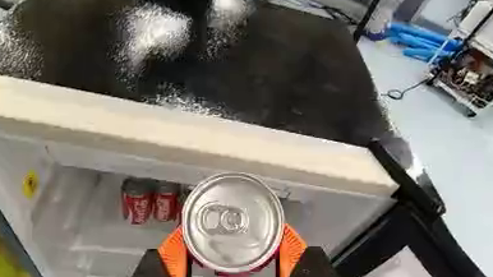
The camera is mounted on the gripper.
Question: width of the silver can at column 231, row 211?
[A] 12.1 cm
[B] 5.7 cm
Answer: B

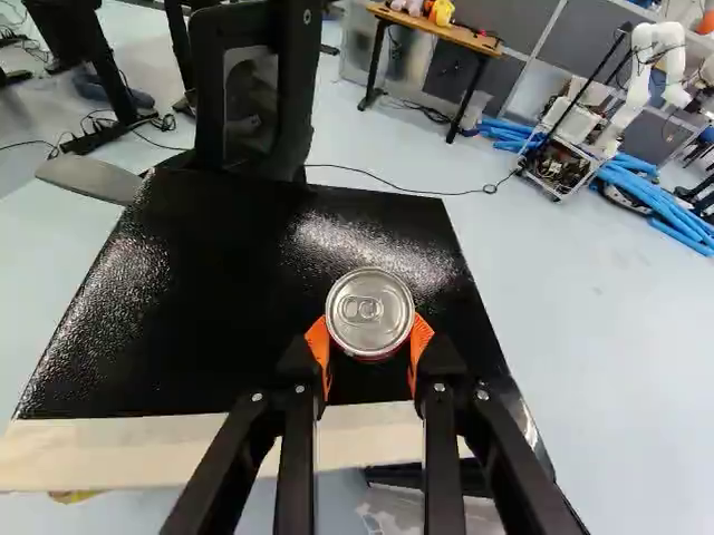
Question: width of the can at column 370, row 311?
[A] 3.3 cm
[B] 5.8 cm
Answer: B

